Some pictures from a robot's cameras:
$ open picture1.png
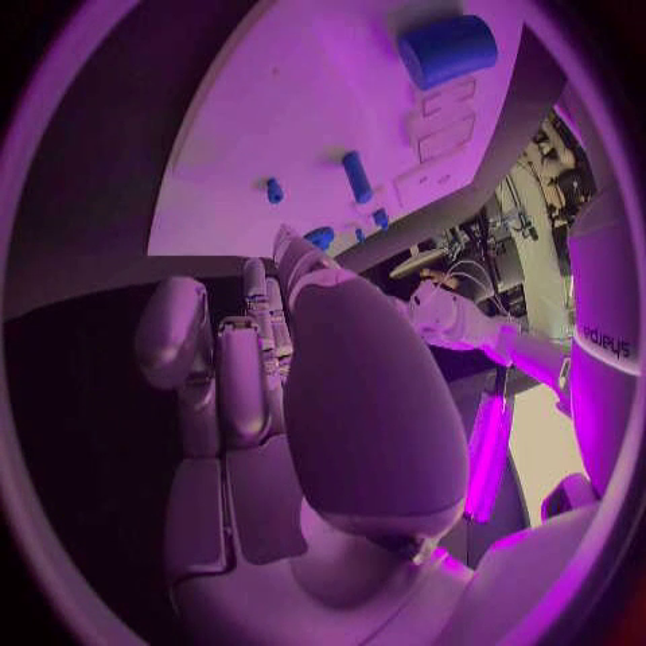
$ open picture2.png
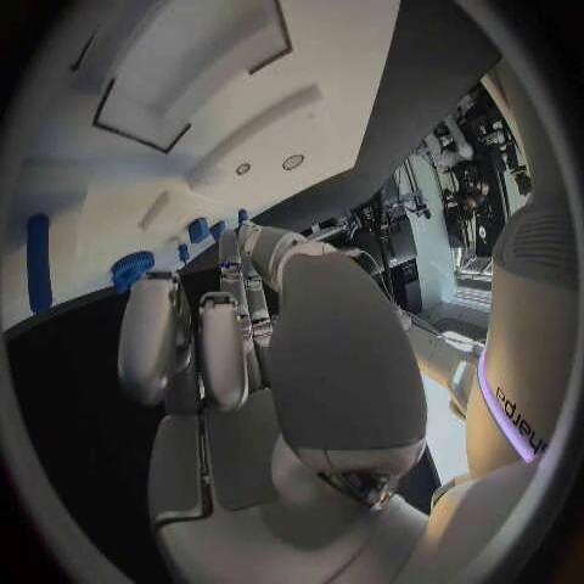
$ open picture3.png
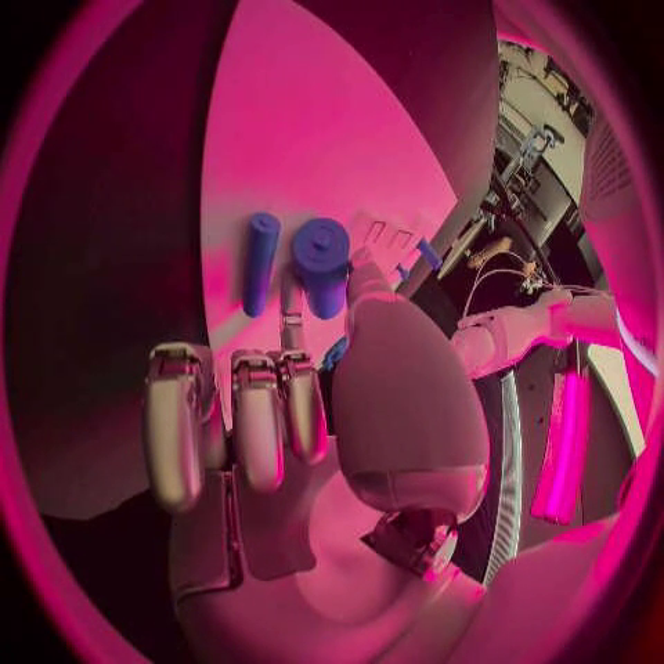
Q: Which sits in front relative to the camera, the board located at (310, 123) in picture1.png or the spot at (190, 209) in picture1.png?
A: The board located at (310, 123) in picture1.png, it seems.
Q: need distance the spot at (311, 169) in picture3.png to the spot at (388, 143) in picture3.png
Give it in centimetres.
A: Close to 6.1 centimetres.
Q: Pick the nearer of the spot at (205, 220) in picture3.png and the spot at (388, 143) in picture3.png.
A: The spot at (205, 220) in picture3.png, it seems.
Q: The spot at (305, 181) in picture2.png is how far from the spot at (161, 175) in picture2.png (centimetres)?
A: 17.8 centimetres
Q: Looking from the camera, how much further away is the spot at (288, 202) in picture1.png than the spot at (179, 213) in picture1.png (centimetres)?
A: My estimate is 6.3 centimetres.
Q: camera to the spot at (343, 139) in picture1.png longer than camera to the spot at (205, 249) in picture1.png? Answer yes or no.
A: no
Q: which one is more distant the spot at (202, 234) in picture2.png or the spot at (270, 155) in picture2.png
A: The more distant is the spot at (202, 234) in picture2.png.
